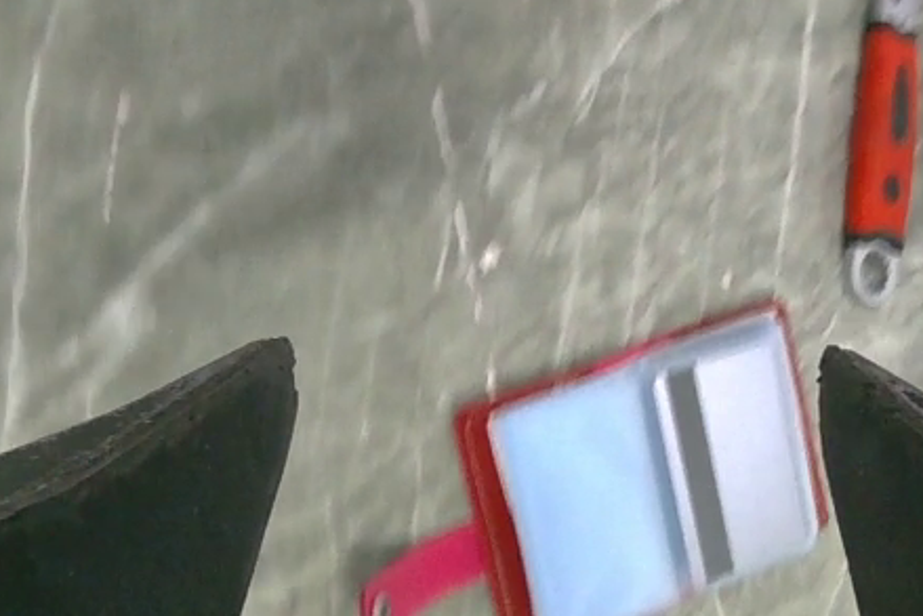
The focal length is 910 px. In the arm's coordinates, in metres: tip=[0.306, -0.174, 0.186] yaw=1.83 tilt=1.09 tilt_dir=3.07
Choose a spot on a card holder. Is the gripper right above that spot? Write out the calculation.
Card holder: pixel (640, 465)
Spot straight below the gripper: (289, 356)
Error right in the image ≈ 0.128 m
Error up in the image ≈ -0.040 m
Image right, in the arm's axes = (cos(yaw), sin(yaw)) = (cos(1.83), sin(1.83)) = (-0.256, 0.967)
Image up, in the arm's axes = (-sin(yaw), cos(yaw)) = (-0.967, -0.256)
Move = error right * image right + error up * image up = 0.128 * (-0.256, 0.967) + (-0.040) * (-0.967, -0.256) = (0.006, 0.134) m
New position = tip + move = (0.306, -0.174) + (0.006, 0.134) = (0.312, -0.040) m
Distance to move = sqrt(0.006^2 + 0.134^2) = 0.134 m
Lined up (within 0.02 m)? 0.134 >= 0.02, so no
